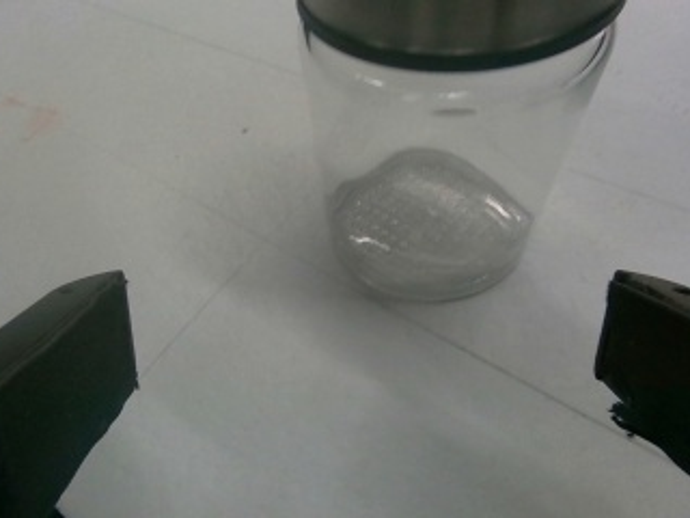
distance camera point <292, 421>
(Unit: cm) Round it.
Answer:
15
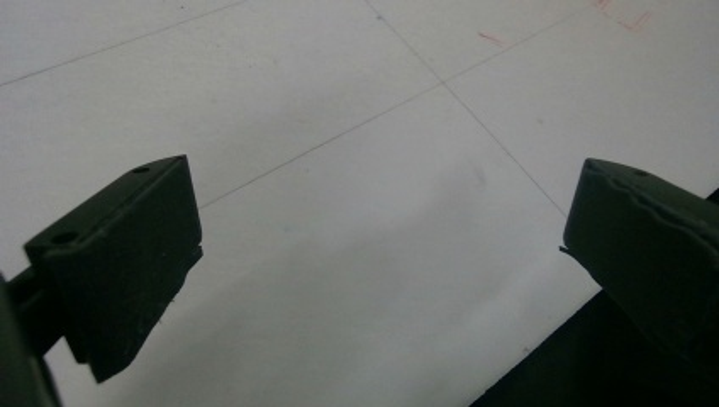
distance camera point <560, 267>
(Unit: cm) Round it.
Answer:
14
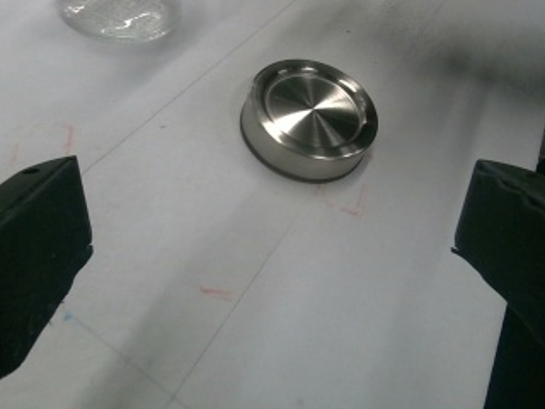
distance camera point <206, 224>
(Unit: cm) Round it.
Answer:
17
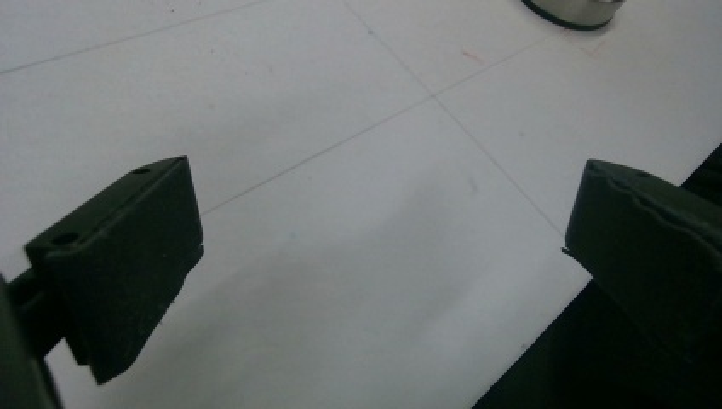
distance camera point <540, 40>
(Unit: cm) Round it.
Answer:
22
